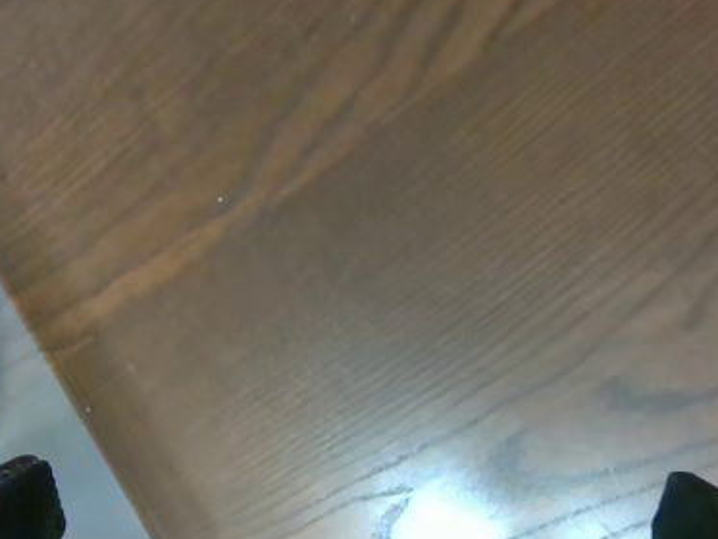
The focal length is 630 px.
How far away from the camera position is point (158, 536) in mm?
388

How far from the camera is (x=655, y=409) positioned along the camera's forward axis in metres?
0.332

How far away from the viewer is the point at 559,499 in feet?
1.132

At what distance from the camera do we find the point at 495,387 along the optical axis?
0.345 m

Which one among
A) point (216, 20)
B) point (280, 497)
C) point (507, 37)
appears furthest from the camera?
point (280, 497)

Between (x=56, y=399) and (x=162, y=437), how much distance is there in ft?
0.237

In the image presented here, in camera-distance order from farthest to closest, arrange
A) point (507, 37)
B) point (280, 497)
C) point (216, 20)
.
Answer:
point (280, 497) → point (216, 20) → point (507, 37)

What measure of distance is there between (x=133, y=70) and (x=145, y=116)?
0.088 feet

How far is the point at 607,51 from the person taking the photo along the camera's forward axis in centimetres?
31.8

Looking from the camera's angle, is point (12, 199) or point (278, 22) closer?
point (278, 22)

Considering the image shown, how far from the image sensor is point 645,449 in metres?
0.335

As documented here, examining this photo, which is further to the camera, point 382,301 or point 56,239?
point 56,239

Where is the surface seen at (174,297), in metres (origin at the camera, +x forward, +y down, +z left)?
(0.369, 0.017, 0.110)

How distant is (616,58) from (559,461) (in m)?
0.214

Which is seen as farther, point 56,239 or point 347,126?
point 56,239

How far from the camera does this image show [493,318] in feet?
1.118

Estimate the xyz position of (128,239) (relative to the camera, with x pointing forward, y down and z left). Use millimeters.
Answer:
(370, -18, 138)

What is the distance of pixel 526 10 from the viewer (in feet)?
1.058

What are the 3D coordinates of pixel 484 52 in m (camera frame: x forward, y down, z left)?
(0.328, -0.112, -0.065)

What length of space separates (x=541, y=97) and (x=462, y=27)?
0.055 meters

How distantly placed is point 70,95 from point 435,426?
0.943ft

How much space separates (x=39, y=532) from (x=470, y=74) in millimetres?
297

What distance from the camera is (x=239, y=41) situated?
0.348m
